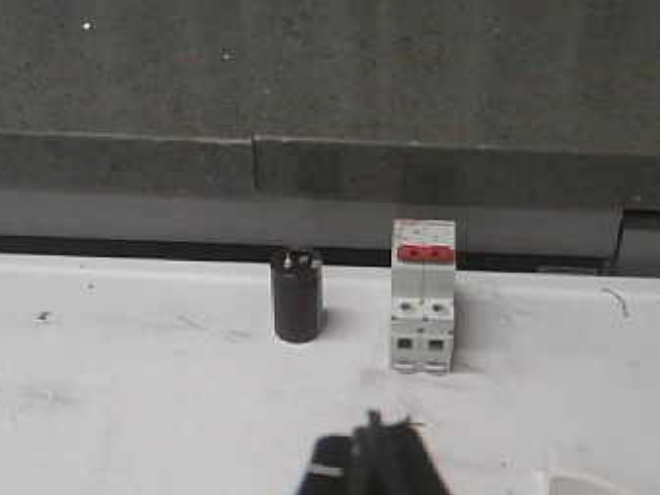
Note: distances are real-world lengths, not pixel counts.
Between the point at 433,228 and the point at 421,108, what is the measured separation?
3.70 inches

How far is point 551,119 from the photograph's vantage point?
22.89 inches

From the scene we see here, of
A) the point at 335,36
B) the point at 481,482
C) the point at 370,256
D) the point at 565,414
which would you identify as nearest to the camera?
the point at 481,482

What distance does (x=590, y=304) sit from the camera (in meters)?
0.591

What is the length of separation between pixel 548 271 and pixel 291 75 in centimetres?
21.3

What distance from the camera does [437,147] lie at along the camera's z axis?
1.838ft

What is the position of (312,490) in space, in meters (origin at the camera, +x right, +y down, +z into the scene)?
(-0.002, 0.024, 0.097)

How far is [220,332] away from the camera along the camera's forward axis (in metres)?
0.576

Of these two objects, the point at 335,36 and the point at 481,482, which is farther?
the point at 335,36

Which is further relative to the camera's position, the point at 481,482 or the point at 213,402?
the point at 213,402

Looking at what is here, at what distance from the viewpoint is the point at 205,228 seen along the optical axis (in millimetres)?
625

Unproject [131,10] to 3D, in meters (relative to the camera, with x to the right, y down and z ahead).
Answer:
(-0.148, -0.177, 0.722)

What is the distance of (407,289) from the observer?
0.527 metres

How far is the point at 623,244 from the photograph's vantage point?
0.604 metres

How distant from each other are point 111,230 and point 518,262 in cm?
26.7

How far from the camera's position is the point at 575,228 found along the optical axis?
0.602 metres

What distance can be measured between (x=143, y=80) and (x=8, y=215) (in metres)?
0.123

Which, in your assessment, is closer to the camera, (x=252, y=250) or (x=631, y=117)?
(x=631, y=117)

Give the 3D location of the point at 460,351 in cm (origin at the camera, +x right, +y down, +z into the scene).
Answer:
(7.6, 6.1, 55.8)

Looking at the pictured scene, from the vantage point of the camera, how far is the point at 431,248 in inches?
20.49

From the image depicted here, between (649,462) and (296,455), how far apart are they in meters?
0.181

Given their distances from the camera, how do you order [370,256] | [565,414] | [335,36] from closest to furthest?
1. [565,414]
2. [370,256]
3. [335,36]

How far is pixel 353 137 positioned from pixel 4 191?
22.8 cm
